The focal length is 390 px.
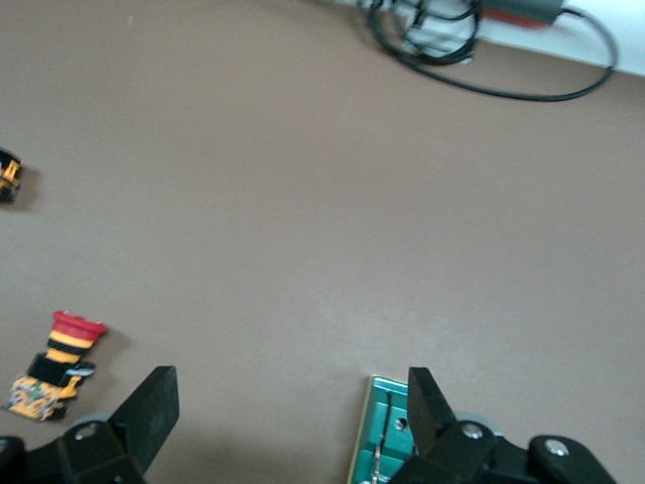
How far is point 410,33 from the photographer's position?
1.430ft

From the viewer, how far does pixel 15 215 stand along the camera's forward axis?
350 mm

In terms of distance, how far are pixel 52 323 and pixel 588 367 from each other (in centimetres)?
43.0

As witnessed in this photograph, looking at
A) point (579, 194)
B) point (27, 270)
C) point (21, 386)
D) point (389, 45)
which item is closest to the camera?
point (21, 386)

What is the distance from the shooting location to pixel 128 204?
35.9cm

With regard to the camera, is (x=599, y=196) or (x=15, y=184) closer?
(x=15, y=184)

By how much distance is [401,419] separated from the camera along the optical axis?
10.47 inches

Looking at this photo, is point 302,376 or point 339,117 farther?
point 339,117

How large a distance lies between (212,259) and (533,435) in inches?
11.79

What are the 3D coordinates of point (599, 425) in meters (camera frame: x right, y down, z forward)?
(0.219, 0.143, 0.309)

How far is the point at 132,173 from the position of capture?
0.370m

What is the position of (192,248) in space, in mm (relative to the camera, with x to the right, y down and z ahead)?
(-118, 2, 347)

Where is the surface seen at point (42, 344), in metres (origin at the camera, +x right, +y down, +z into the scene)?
(-0.228, 0.079, 0.313)

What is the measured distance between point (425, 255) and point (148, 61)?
35.6cm

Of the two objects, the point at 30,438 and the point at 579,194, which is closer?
the point at 30,438

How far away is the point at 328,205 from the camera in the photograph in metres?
0.367

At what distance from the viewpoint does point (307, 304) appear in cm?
33.3

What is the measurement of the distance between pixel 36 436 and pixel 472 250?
0.382 meters

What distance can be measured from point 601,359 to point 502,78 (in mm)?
301

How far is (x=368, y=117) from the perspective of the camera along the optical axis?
0.403 m

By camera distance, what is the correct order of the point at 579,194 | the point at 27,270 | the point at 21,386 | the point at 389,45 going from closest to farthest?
the point at 21,386 → the point at 27,270 → the point at 579,194 → the point at 389,45

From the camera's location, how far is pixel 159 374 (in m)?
0.138

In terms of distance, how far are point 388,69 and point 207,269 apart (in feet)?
0.944
